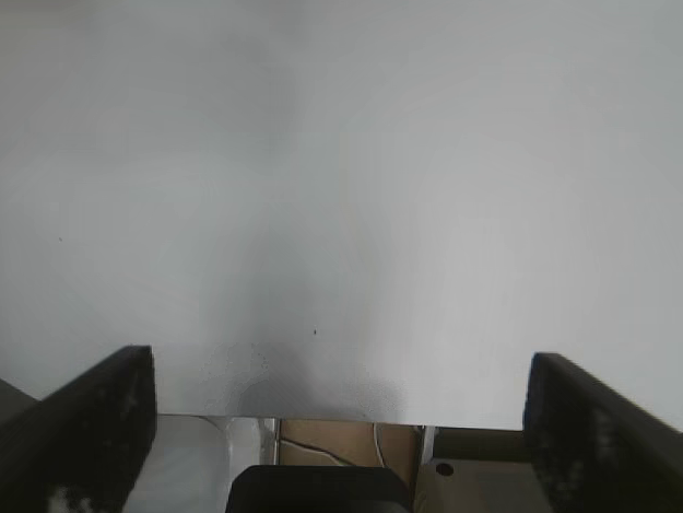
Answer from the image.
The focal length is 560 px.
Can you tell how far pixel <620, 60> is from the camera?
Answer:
27.4cm
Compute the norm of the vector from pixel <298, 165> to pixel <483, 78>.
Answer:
10.1cm
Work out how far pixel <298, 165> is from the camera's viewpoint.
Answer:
28.1cm
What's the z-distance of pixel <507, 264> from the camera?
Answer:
29.4cm
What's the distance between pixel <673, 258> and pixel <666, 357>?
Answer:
5.5cm
